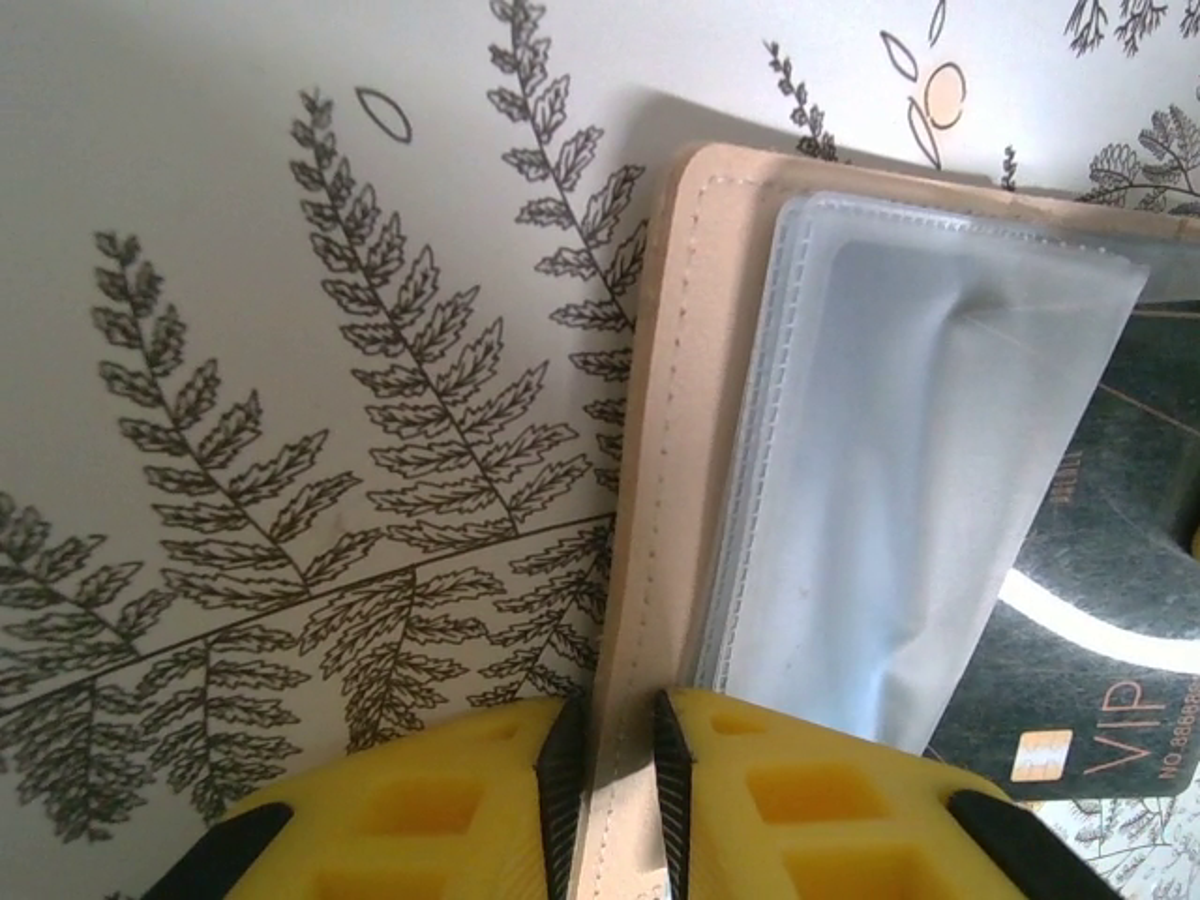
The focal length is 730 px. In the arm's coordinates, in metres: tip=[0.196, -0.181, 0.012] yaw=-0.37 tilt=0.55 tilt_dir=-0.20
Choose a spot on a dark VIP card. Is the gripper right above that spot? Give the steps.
Dark VIP card: at (1107, 600)
Going straight down, the gripper lands at: (620, 718)
Error right in the picture: about 0.087 m
Error up in the picture: about -0.004 m
Picture right, in the arm's axes = (cos(yaw), sin(yaw)) = (cos(-0.37), sin(-0.37)) = (0.932, -0.362)
Picture up, in the arm's axes = (-sin(yaw), cos(yaw)) = (0.362, 0.932)
Move = error right * picture right + error up * picture up = 0.087 * (0.932, -0.362) + (-0.004) * (0.362, 0.932) = (0.080, -0.035) m
Target = tip + move = (0.196, -0.181) + (0.080, -0.035) = (0.276, -0.216) m
Length of the move = sqrt(0.080^2 + (-0.035)^2) = 0.087 m
Lined up (within 0.02 m)? 0.087 >= 0.02, so no
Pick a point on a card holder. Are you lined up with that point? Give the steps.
Card holder: at (647, 471)
Going straight down, the gripper lands at: (620, 718)
Error right in the picture: about 0.001 m
Error up in the picture: about 0.035 m
Picture right, in the arm's axes = (cos(yaw), sin(yaw)) = (cos(-0.37), sin(-0.37)) = (0.932, -0.362)
Picture up, in the arm's axes = (-sin(yaw), cos(yaw)) = (0.362, 0.932)
Move = error right * picture right + error up * picture up = 0.001 * (0.932, -0.362) + 0.035 * (0.362, 0.932) = (0.014, 0.032) m
Target = tip + move = (0.196, -0.181) + (0.014, 0.032) = (0.210, -0.149) m
Length of the move = sqrt(0.014^2 + 0.032^2) = 0.035 m
Lined up (within 0.02 m)? 0.035 >= 0.02, so no
